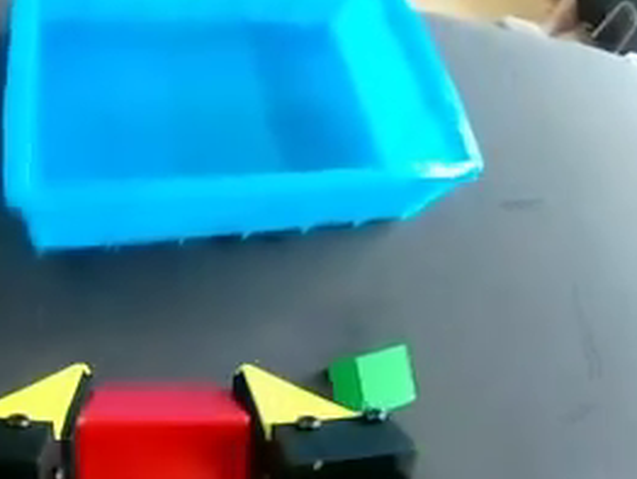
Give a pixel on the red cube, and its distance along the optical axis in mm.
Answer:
[161, 472], 85 mm

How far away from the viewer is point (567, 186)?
409 mm

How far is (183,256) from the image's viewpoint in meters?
0.25

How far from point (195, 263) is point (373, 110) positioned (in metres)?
0.16

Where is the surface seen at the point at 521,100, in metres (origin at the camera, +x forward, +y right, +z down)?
(0.425, 0.189, -0.114)

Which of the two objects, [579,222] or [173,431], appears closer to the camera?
[173,431]

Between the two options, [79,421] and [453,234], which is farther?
[453,234]

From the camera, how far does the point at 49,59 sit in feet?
0.82

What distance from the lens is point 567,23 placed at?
5.780ft

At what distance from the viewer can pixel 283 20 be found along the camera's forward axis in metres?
0.33

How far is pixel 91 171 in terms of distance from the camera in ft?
0.79

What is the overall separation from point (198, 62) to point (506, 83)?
28.1cm

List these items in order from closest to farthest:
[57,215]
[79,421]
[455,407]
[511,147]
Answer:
[79,421]
[57,215]
[455,407]
[511,147]

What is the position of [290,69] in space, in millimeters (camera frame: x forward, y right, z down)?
(322, -15, -110)

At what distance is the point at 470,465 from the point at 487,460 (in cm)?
1.4

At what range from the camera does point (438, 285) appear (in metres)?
0.31

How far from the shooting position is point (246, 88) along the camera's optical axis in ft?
0.99

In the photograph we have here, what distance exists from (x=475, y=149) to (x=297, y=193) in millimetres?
107
